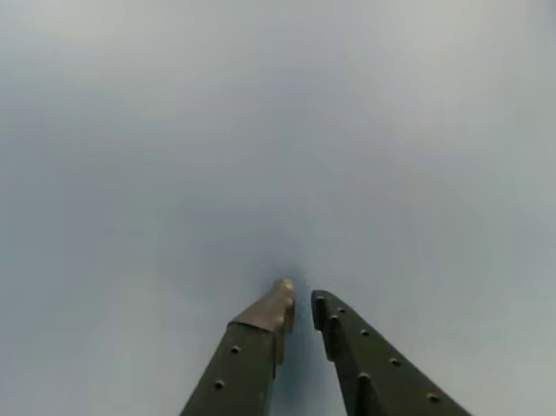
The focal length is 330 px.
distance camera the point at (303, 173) I'd say 13.7 centimeters.
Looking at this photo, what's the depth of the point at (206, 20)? That's 14.2 centimeters.
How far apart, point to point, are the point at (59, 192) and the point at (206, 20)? Looks like 10.2 centimeters.
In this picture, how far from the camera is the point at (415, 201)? Roughly 13.7 centimeters from the viewpoint.
